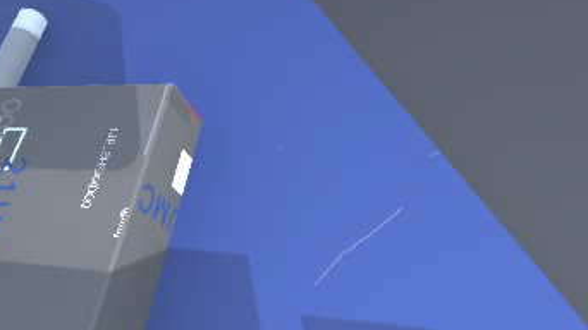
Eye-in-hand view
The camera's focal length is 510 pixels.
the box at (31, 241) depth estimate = 14 cm
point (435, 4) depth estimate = 18 cm
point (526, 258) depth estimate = 13 cm
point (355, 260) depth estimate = 14 cm
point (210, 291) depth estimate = 15 cm
